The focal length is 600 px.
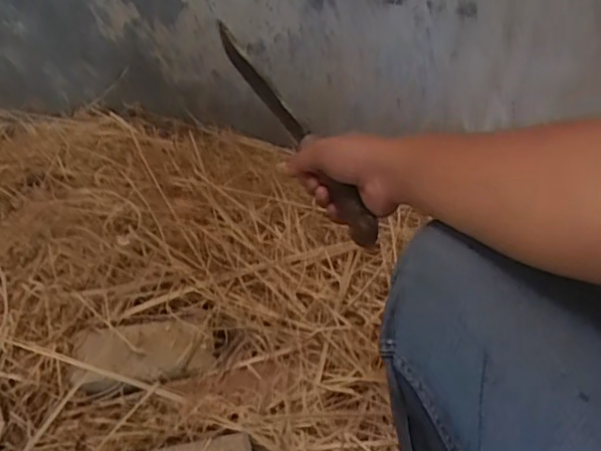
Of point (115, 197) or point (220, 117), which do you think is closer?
point (115, 197)

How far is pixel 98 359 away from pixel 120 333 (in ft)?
0.173

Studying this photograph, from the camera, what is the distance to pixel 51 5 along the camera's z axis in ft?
3.977

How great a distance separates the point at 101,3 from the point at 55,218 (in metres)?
0.442

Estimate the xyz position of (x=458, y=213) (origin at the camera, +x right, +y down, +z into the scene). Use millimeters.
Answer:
(120, -9, 462)

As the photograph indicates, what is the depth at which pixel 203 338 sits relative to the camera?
86.8 centimetres

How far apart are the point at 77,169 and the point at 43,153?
9.4 cm

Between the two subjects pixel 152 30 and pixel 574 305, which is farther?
pixel 152 30

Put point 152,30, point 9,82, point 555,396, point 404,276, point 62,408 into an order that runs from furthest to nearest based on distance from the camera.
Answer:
1. point 9,82
2. point 152,30
3. point 62,408
4. point 404,276
5. point 555,396

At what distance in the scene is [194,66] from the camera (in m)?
1.192

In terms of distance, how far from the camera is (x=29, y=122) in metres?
1.273

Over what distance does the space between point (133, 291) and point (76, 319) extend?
0.094 m

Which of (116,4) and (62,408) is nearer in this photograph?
(62,408)

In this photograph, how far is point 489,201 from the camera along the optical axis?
435mm

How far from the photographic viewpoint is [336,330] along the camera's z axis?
86.6 cm

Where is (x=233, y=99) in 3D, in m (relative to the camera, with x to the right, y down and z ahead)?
(-0.136, -0.256, 1.226)

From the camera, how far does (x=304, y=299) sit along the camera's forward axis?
0.930 m

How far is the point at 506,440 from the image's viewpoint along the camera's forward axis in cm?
41.3

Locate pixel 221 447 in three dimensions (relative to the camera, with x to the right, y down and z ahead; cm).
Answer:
(-10.1, 28.2, 76.4)

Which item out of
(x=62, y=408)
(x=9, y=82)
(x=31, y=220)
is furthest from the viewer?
(x=9, y=82)

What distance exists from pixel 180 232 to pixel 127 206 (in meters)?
0.123

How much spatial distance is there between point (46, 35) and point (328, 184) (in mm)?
917

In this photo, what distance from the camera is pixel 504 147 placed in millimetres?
424
